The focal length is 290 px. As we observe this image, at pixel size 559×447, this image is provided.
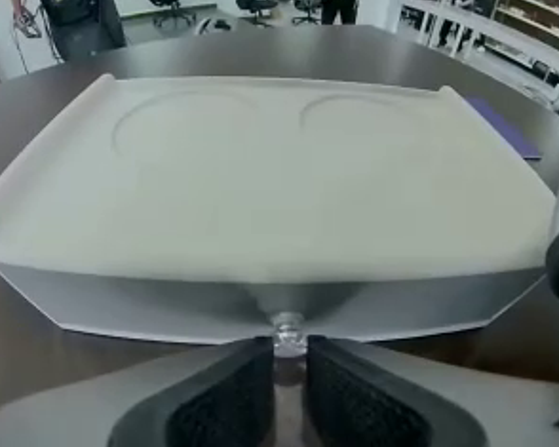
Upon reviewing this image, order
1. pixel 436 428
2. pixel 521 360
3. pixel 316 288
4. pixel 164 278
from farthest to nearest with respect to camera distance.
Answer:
1. pixel 521 360
2. pixel 316 288
3. pixel 164 278
4. pixel 436 428

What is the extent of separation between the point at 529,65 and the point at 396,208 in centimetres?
259.3

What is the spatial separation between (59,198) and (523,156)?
0.449 metres

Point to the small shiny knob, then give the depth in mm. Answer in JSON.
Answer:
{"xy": [288, 331], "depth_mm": 122}

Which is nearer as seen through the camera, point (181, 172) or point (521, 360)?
point (181, 172)

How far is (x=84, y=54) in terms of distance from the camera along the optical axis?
3.623ft

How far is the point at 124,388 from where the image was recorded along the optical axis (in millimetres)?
67

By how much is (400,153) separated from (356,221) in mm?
58

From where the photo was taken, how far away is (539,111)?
40.5cm

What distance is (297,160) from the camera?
12.6 cm

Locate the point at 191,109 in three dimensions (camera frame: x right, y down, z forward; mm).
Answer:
(-50, -64, 150)

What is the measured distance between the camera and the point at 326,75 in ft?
1.295

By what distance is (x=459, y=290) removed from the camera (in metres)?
0.118

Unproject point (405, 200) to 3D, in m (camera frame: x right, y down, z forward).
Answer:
(0.058, -0.010, 0.125)

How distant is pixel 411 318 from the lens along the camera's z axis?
132mm

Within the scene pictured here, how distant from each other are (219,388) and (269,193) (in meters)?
0.071

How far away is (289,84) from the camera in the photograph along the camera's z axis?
0.173 meters

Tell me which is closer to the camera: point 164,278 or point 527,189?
point 164,278
